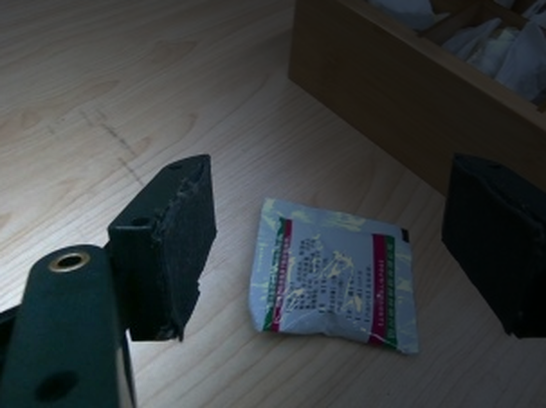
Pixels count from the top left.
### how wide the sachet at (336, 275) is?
Best guess: 8.1cm.

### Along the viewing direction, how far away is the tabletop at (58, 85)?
About 25.6cm.

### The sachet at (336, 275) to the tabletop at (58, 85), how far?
That's roughly 21.9cm.

